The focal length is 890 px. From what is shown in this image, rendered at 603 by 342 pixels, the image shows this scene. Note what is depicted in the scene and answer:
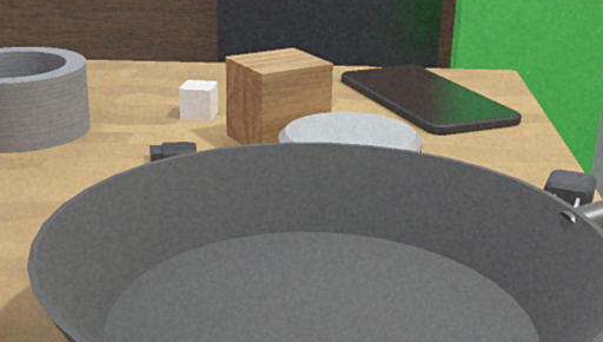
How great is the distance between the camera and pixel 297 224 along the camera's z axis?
472 millimetres

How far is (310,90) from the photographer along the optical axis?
0.593 metres

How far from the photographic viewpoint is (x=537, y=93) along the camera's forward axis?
2211mm

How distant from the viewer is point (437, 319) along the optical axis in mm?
391

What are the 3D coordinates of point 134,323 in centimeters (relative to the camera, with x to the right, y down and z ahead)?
(-7.2, 6.6, 37.9)

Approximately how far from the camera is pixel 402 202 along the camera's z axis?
1.530 ft

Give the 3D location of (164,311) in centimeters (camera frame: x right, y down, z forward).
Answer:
(-6.1, 6.2, 38.9)

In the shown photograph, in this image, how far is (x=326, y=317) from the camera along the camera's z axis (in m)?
0.389

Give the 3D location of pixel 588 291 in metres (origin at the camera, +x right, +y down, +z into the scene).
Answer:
(0.115, 0.049, 0.363)

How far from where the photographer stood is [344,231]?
0.471m

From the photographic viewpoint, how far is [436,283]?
422 mm

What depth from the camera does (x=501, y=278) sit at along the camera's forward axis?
1.383ft
